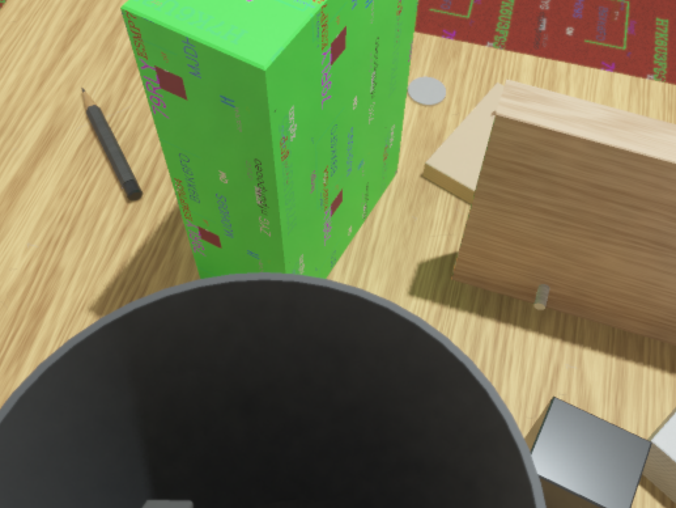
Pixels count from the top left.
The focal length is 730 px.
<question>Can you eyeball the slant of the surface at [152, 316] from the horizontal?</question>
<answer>90°</answer>
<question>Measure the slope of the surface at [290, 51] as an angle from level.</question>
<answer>89°</answer>
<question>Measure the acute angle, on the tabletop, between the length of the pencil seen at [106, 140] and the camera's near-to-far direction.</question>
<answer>28°</answer>
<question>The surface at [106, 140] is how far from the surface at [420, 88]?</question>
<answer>191 millimetres</answer>
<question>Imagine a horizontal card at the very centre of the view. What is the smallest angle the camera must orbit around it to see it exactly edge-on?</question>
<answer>56°</answer>
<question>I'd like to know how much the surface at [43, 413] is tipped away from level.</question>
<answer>90°</answer>
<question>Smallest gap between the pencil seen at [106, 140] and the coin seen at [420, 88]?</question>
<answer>173 millimetres</answer>
